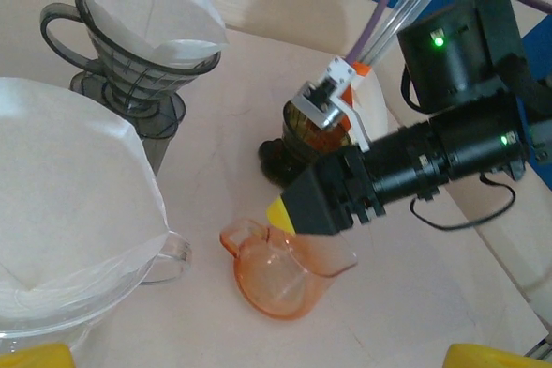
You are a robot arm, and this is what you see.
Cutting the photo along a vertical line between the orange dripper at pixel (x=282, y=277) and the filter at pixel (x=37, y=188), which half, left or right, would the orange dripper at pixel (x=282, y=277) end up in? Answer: right
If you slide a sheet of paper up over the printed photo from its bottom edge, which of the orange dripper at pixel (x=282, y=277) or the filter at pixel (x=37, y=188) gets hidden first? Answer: the orange dripper
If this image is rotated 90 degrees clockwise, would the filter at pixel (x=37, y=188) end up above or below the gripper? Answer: above
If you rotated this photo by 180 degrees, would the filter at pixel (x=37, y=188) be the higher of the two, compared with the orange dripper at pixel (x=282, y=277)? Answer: no
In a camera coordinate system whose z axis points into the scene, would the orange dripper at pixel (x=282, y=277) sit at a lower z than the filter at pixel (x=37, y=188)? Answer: no
